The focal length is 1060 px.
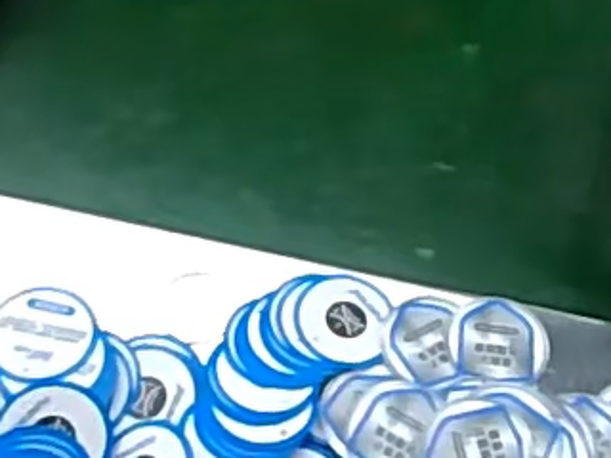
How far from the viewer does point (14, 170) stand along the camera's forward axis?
56.3 cm

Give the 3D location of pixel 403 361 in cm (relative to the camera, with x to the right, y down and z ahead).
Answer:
(4.5, 6.1, 48.9)

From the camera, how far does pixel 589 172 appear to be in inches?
22.30

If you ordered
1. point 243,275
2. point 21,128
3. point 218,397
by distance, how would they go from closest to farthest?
point 218,397 → point 243,275 → point 21,128

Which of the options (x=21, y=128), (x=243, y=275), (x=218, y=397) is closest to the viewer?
(x=218, y=397)

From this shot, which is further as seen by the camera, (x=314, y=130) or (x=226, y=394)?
(x=314, y=130)

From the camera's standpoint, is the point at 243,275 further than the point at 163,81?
No

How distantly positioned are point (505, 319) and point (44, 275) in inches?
8.79

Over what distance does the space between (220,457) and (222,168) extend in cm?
17.2

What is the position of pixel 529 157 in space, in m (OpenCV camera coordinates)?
(0.122, -0.039, 0.571)

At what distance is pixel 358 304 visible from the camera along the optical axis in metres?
0.50

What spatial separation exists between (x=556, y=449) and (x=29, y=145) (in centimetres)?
31.2

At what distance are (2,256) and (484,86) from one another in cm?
27.2

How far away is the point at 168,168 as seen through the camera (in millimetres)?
567

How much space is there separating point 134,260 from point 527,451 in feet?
0.69

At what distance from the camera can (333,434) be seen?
474 millimetres

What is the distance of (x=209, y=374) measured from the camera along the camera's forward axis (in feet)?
1.58

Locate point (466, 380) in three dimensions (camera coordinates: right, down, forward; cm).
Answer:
(7.4, 7.0, 48.5)

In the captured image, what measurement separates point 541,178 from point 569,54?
0.09 m

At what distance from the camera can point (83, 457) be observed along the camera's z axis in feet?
1.51

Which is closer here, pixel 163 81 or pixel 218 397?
pixel 218 397

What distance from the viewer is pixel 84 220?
1.798 feet

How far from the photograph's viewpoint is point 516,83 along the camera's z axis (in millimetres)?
593
